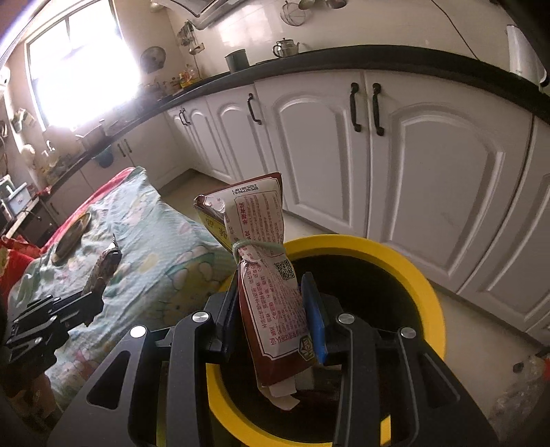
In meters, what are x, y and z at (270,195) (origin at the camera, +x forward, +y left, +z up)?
(0.123, 0.002, 0.018)

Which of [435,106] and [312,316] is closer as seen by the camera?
[312,316]

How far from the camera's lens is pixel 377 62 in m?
0.288

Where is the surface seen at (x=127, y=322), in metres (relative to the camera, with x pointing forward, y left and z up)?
(0.188, 0.174, -0.115)

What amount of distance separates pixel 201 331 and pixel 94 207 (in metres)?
0.649

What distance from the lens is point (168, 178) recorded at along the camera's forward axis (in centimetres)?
163.5

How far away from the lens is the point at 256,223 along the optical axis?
11.4 cm

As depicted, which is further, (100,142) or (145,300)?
(100,142)

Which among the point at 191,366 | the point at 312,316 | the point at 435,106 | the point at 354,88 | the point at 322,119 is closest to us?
the point at 191,366

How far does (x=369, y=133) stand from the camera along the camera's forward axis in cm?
44.2

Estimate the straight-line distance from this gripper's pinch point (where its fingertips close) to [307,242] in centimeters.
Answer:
15.7

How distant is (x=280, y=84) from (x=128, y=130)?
4.589ft

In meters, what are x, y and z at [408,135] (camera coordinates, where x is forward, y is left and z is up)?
(0.363, -0.298, 0.199)

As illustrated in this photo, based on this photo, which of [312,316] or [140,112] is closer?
[312,316]

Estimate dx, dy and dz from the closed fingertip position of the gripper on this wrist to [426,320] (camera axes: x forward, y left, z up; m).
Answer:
(0.032, -0.160, -0.063)

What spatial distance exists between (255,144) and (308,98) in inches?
14.35

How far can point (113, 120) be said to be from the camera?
4.636 ft

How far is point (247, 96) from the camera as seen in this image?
0.658 m

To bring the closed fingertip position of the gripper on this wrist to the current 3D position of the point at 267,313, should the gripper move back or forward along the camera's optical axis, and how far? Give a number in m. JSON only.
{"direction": "back", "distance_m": 0.044}

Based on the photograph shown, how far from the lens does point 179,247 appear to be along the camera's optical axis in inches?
10.29

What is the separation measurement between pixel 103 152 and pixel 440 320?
72.49 inches

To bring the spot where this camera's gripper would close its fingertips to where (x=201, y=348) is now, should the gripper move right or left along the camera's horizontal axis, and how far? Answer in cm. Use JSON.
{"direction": "left", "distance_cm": 2.7}

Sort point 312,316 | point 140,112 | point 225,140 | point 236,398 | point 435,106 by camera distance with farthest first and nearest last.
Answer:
point 140,112 > point 225,140 > point 435,106 > point 236,398 > point 312,316

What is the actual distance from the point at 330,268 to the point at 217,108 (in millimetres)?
896

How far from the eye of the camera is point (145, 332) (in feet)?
0.202

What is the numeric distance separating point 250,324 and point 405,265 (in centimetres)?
20.7

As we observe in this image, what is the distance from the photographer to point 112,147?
1189 mm
